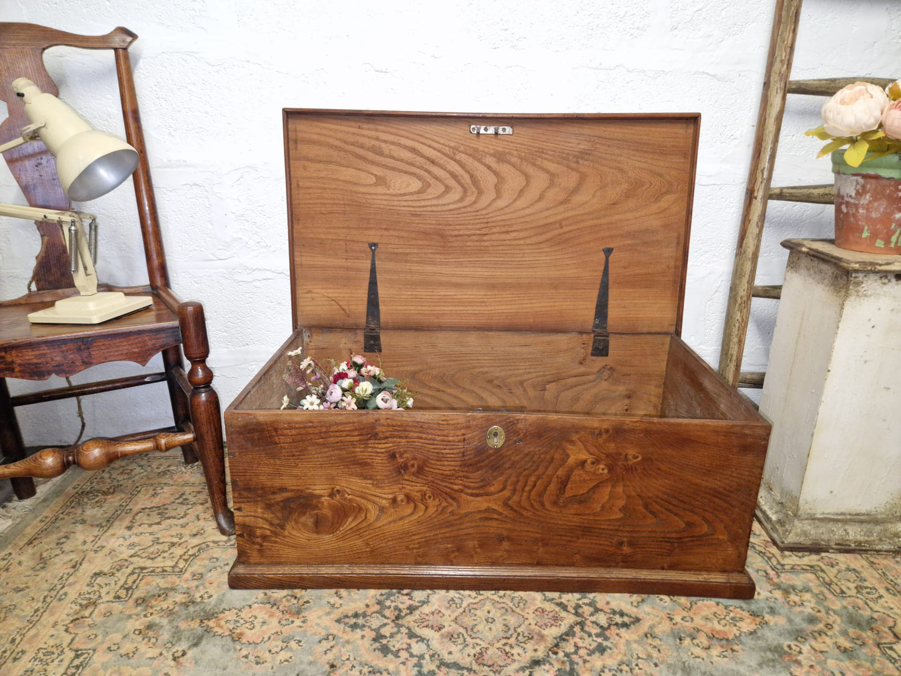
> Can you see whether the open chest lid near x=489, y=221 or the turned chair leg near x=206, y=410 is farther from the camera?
The open chest lid is further away.
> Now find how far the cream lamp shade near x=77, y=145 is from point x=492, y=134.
Roughly 2.5 ft.
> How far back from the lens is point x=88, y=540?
Roughly 4.3 ft.
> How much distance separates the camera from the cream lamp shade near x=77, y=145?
The depth is 3.6 ft.
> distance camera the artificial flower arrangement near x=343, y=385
Roughly 4.3 ft from the viewpoint.
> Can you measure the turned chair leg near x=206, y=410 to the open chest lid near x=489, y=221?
I'd say 2.2 ft.
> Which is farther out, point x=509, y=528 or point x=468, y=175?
I'd go with point x=468, y=175.
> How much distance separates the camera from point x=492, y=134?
The camera is 4.5 ft from point x=492, y=134.
